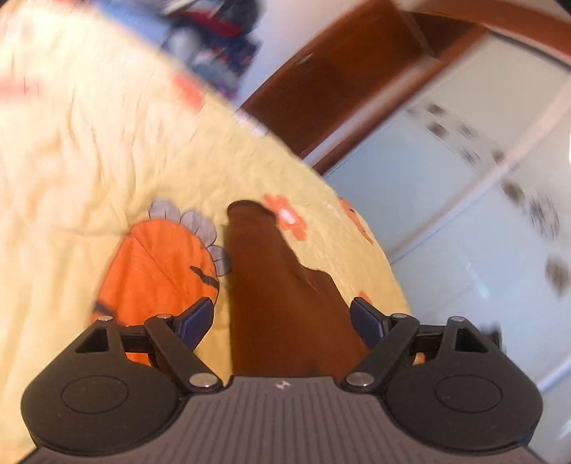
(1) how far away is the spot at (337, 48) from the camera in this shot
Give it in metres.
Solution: 1.834
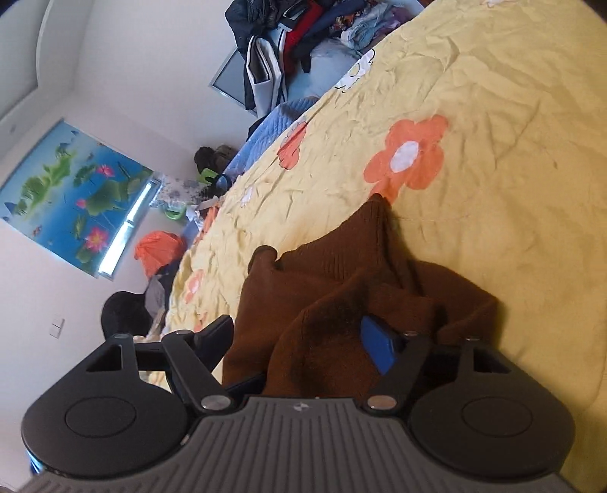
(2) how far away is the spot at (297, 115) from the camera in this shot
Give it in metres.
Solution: 0.792
